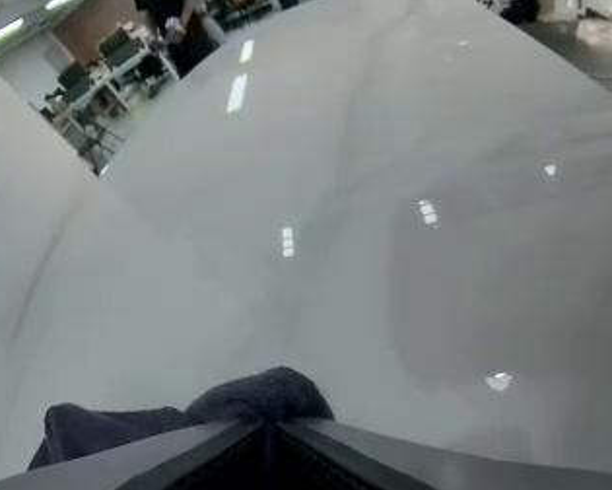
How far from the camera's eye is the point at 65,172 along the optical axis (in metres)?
0.307

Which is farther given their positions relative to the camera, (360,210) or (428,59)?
(428,59)

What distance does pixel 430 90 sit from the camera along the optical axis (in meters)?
0.206

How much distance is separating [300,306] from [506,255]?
9.6 centimetres

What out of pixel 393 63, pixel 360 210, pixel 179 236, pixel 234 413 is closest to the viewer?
pixel 234 413

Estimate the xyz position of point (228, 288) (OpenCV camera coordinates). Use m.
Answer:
(-0.042, 0.024, 0.155)

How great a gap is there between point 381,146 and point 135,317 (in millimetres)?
192

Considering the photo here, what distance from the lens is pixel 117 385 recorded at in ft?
0.446

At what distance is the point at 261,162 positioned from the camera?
0.216m

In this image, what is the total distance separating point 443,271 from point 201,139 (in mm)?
254

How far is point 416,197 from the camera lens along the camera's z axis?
153 mm

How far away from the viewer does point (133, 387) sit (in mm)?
133

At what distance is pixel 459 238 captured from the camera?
0.132 meters

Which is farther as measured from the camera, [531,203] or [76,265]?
[76,265]

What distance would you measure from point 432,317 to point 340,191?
8.9cm

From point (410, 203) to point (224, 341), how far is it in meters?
0.119

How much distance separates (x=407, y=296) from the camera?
0.124 m

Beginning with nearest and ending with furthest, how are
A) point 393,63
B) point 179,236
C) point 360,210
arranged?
1. point 360,210
2. point 179,236
3. point 393,63

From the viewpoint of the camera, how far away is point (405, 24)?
29.2cm

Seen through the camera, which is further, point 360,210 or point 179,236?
point 179,236

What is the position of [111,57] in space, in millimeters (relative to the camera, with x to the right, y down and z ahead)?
(-3063, -3214, 3814)

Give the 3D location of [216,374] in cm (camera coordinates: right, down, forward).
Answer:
(-4.1, 6.1, 12.6)

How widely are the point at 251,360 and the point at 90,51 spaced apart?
679.4 cm
